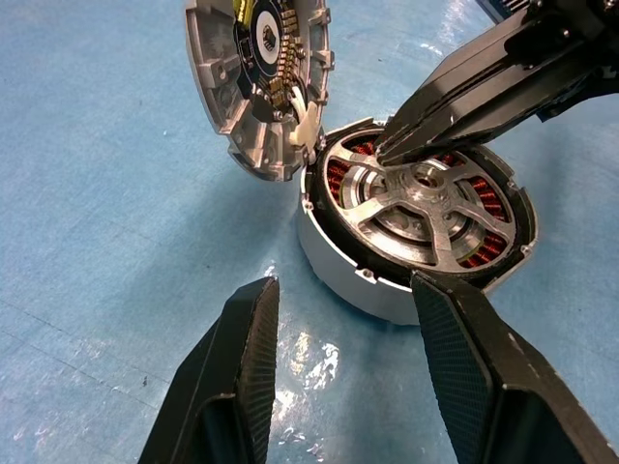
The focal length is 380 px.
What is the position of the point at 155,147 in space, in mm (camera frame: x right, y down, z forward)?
(-79, -47, 188)

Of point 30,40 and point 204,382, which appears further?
point 30,40

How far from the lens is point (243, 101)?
0.107 meters

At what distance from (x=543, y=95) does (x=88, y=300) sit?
0.566 ft

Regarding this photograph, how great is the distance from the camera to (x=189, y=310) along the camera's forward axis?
145 millimetres

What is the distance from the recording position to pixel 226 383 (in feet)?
0.214

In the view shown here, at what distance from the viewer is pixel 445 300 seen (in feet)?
0.277

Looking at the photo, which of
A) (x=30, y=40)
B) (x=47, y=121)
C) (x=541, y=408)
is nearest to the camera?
(x=541, y=408)

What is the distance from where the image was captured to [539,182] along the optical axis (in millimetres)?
216

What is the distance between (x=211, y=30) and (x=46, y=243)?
0.381 ft

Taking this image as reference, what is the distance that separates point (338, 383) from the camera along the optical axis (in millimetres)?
137

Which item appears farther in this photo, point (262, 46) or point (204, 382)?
point (262, 46)

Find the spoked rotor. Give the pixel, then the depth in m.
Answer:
[418,200], 0.146 m

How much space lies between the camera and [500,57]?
12.1cm

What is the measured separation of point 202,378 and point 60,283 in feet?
0.356

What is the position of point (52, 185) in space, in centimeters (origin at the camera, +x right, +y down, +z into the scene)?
(-11.6, -2.5, 16.6)

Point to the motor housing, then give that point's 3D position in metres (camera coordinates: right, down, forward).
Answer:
(335,267), at (0.008, 0.009, 0.135)

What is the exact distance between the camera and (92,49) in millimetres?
228

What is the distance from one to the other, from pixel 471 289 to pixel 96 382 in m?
0.122
